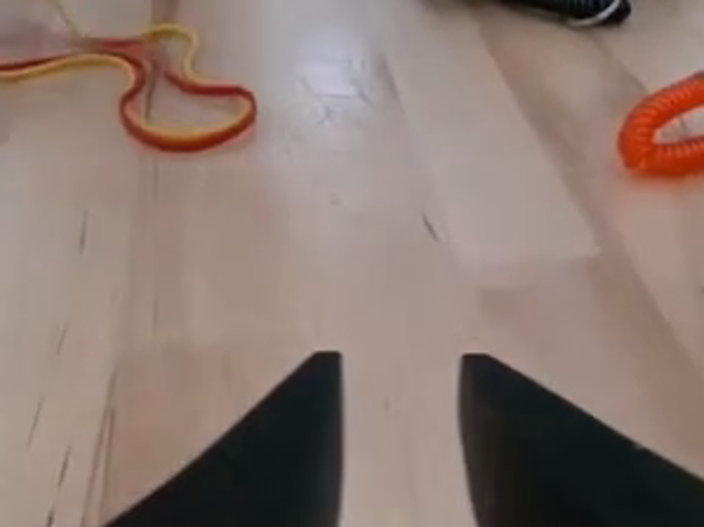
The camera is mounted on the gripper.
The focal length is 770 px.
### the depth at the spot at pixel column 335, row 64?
approximately 30.0 centimetres

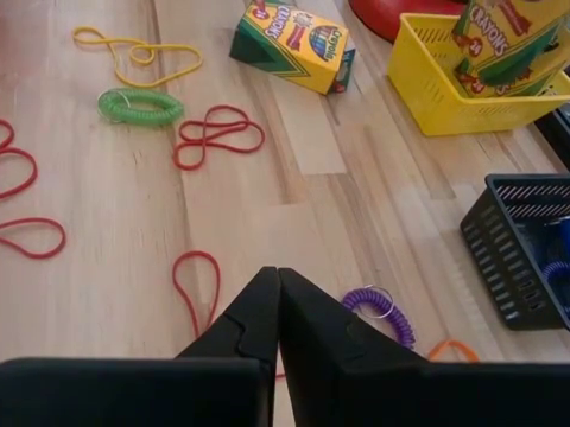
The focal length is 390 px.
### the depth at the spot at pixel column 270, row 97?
approximately 34.1 centimetres

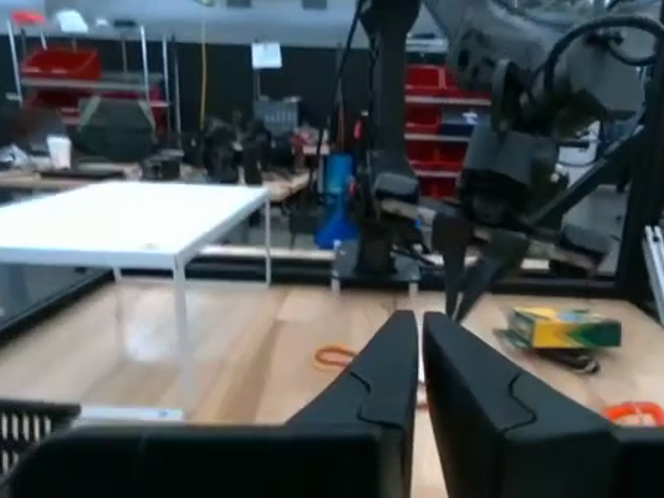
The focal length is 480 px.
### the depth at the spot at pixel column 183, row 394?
approximately 39.6 centimetres

